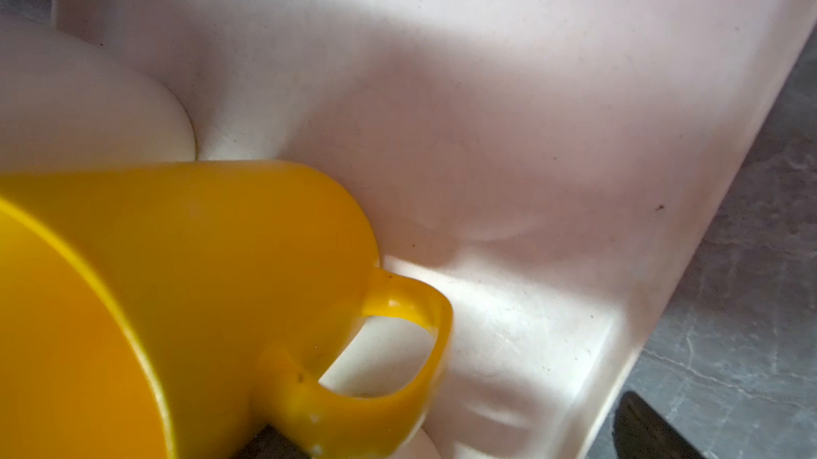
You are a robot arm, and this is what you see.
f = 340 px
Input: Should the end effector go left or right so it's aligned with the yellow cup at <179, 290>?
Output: My answer: left.
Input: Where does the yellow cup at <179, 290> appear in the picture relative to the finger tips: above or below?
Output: The yellow cup at <179, 290> appears above the finger tips in the picture.
